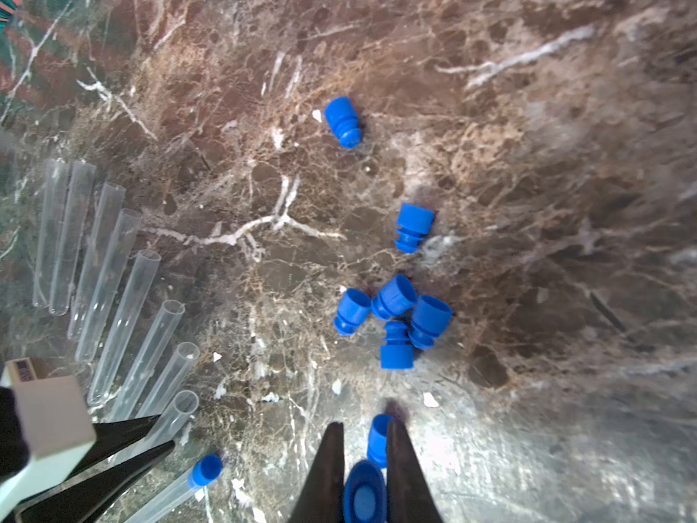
Where along the depth axis is the loose stoppers at (394, 297), counting from the camera? Roughly is fine. Answer in a sentence.
Answer:
The loose stoppers at (394, 297) lies at roughly 0.13 meters from the camera.
Which is nearer to us in this shot, the test tubes at (128, 316) or the held stopper at (365, 495)? Answer in a sentence.
Answer:
In the comparison between the test tubes at (128, 316) and the held stopper at (365, 495), the closer to the camera is the held stopper.
depth check: the spot at pixel (269, 432) vs the spot at pixel (102, 375), which is farther
Answer in a sentence.
Answer:
For the spot at pixel (269, 432) versus the spot at pixel (102, 375), the deeper object is the spot at pixel (102, 375).
For the log: distance between the held stopper at (365, 495) and the test tubes at (128, 316)? Roughly is fine. Answer in a sentence.
Answer:
A string stretched from the held stopper at (365, 495) to the test tubes at (128, 316) would measure 0.27 meters.
Kindly provide the distance between the spot at pixel (269, 432) and the loose stoppers at (394, 297). Roughly is fine. Answer in a sentence.
Answer:
Between the spot at pixel (269, 432) and the loose stoppers at (394, 297), the distance is 0.12 meters.
From where the camera stands, is the spot at pixel (678, 387) or the spot at pixel (549, 83) closer? Answer in a sentence.
Answer:
Weighing the spot at pixel (678, 387) against the spot at pixel (549, 83) for camera distance, the nearer is the spot at pixel (678, 387).
Using depth, how far is the spot at pixel (471, 251) from the spot at pixel (102, 375)? Roughly is fine. Answer in a sentence.
Answer:
The estimated distance from the spot at pixel (102, 375) to the spot at pixel (471, 251) is 0.34 meters.
